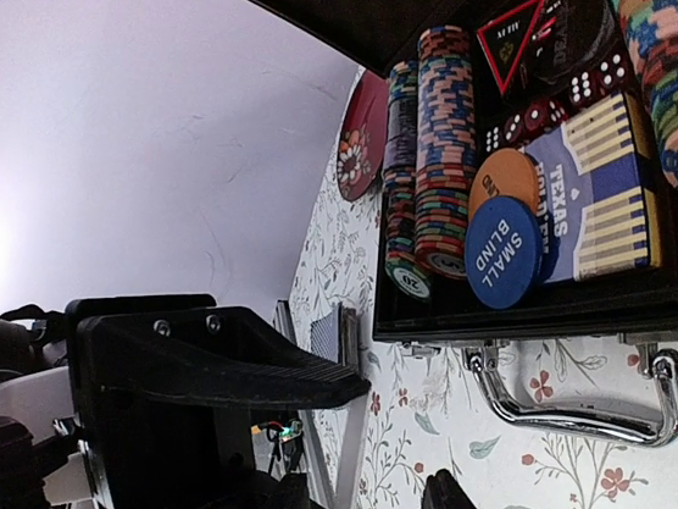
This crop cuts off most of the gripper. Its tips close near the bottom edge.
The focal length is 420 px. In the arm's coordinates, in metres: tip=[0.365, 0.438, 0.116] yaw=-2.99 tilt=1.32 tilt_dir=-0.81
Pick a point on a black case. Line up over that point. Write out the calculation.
Black case: at (373, 22)
Where the gripper would land: (611, 455)
Offset right in the picture ≈ -0.036 m
Offset up in the picture ≈ 0.294 m
Picture right, in the arm's axes = (cos(yaw), sin(yaw)) = (cos(-2.99), sin(-2.99)) = (-0.989, -0.151)
Picture up, in the arm's axes = (-sin(yaw), cos(yaw)) = (0.151, -0.989)
Move = offset right × picture right + offset up × picture up = -0.036 × (-0.989, -0.151) + 0.294 × (0.151, -0.989) = (0.080, -0.285) m
New position = tip + move = (0.365, 0.438) + (0.080, -0.285) = (0.445, 0.153) m
Length of the move = √(0.080² + (-0.285)²) = 0.296 m
Already lined up (within 0.02 m)? 0.296 ≥ 0.02, so no
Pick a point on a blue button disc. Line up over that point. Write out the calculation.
Blue button disc: at (503, 256)
Where the gripper would land: (611, 455)
Offset right in the picture ≈ -0.010 m
Offset up in the picture ≈ 0.086 m
Picture right, in the arm's axes = (cos(yaw), sin(yaw)) = (cos(-2.99), sin(-2.99)) = (-0.989, -0.151)
Picture up, in the arm's axes = (-sin(yaw), cos(yaw)) = (0.151, -0.989)
Move = offset right × picture right + offset up × picture up = -0.010 × (-0.989, -0.151) + 0.086 × (0.151, -0.989) = (0.023, -0.084) m
New position = tip + move = (0.365, 0.438) + (0.023, -0.084) = (0.388, 0.354) m
Length of the move = √(0.023² + (-0.084)²) = 0.087 m
Already lined up (within 0.02 m)? 0.087 ≥ 0.02, so no
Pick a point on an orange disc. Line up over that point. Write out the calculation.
Orange disc: at (509, 173)
Where the gripper would land: (611, 455)
Offset right in the picture ≈ 0.003 m
Offset up in the picture ≈ 0.121 m
Picture right, in the arm's axes = (cos(yaw), sin(yaw)) = (cos(-2.99), sin(-2.99)) = (-0.989, -0.151)
Picture up, in the arm's axes = (-sin(yaw), cos(yaw)) = (0.151, -0.989)
Move = offset right × picture right + offset up × picture up = 0.003 × (-0.989, -0.151) + 0.121 × (0.151, -0.989) = (0.015, -0.120) m
New position = tip + move = (0.365, 0.438) + (0.015, -0.120) = (0.380, 0.318) m
Length of the move = √(0.015² + (-0.120)²) = 0.121 m
Already lined up (within 0.02 m)? 0.121 ≥ 0.02, so no
